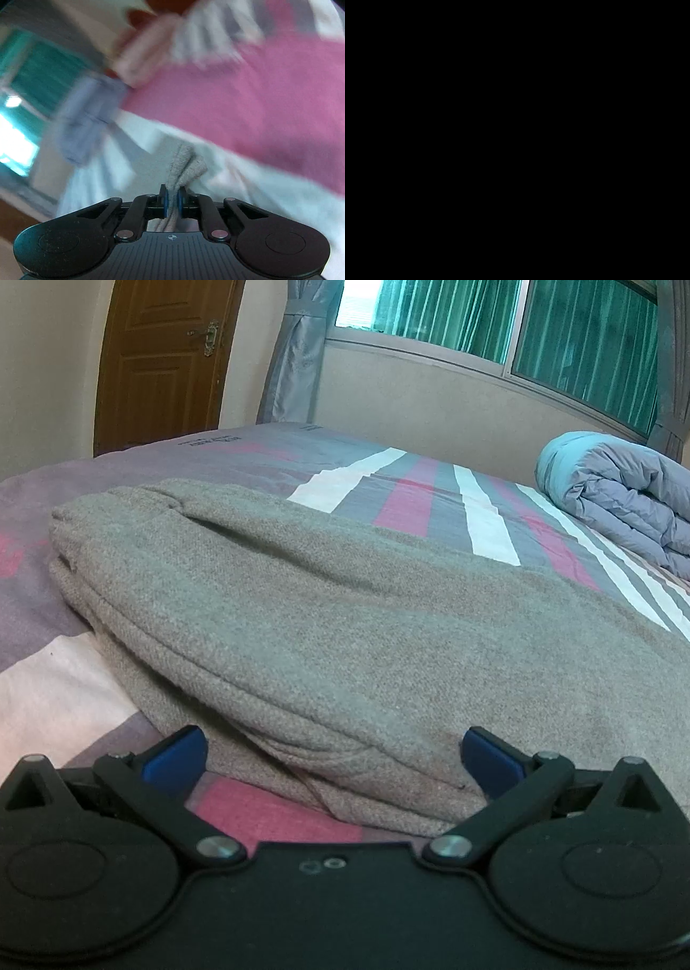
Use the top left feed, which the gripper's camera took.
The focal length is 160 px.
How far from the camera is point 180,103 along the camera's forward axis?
0.318 meters

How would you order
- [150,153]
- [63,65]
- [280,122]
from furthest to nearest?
[63,65], [150,153], [280,122]

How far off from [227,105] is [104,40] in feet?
5.798

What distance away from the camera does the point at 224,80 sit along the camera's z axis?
9.96 inches

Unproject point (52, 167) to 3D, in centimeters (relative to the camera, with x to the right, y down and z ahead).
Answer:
(-132.8, 21.5, 137.9)

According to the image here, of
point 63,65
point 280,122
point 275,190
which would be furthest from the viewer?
point 63,65

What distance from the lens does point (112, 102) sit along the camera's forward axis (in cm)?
76.6

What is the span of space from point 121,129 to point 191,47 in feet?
1.161

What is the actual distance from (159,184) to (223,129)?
118 millimetres

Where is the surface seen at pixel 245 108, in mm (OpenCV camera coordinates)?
(93, -52, 190)

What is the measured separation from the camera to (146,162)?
11.32 inches

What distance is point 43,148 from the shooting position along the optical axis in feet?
4.298

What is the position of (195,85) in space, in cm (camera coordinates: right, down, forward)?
(4.7, -13.3, 31.9)

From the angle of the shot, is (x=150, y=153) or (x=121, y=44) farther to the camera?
(x=121, y=44)

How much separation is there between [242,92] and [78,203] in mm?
633

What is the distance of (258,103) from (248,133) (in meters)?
0.045

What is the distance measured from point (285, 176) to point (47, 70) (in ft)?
6.661

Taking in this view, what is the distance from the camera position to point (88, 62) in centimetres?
128.5

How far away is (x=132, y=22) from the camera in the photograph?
3.243ft

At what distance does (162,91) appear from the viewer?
1.439ft

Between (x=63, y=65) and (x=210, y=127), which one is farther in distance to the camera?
(x=63, y=65)

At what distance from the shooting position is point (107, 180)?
390 mm
